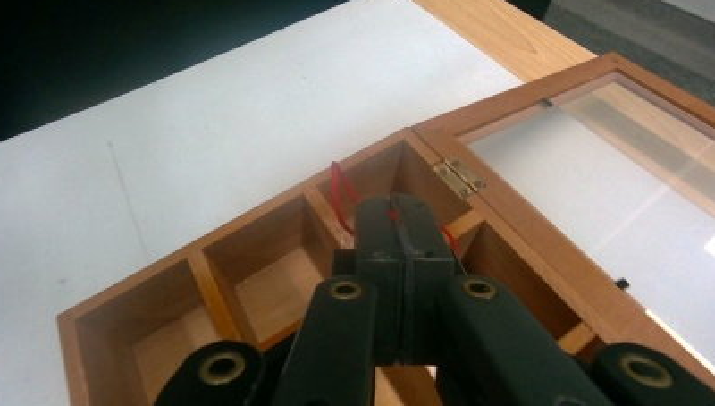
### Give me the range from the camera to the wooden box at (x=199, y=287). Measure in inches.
Somewhere near 6.7 in.

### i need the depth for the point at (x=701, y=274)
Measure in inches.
I'd say 8.5 in.

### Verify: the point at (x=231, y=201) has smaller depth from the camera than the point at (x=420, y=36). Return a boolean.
True

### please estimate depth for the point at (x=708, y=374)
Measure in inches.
Approximately 5.6 in.

